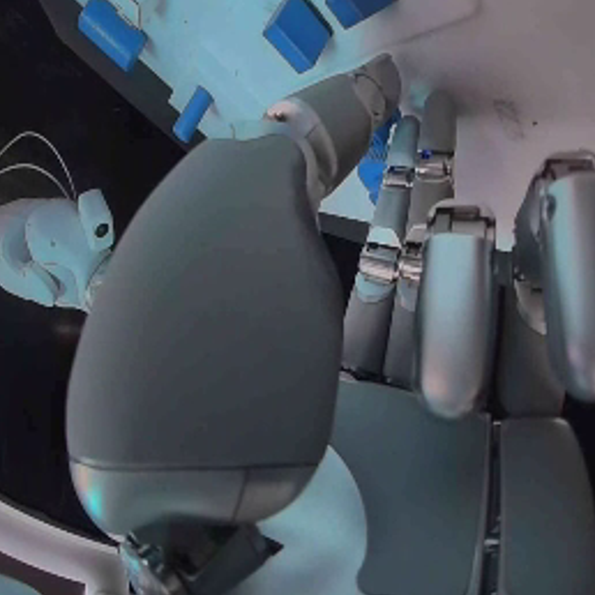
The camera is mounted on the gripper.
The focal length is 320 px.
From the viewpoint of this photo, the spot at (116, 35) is 20.7 centimeters away.
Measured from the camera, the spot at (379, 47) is 9.9 centimeters away.
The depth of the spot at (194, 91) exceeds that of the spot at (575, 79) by 16.1 centimeters.
